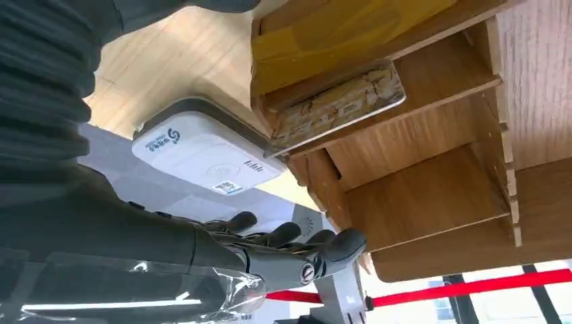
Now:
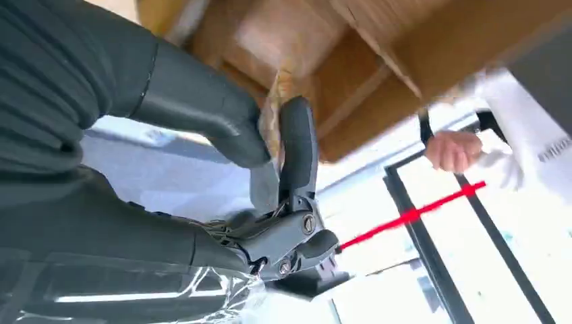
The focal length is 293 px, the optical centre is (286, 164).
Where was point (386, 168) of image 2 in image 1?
hidden
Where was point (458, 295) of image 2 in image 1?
out of view
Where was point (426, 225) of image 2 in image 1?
[472, 297]
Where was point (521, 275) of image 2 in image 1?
out of view
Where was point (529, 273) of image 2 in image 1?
out of view
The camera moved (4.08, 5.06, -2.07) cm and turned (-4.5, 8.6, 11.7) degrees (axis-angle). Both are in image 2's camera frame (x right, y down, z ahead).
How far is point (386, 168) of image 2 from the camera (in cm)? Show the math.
Match in image 1: hidden, so can't triangulate
Depth ≈ 370.1 cm
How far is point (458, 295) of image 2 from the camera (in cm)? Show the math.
Match in image 1: out of view, so can't triangulate
Depth ≈ 289.6 cm
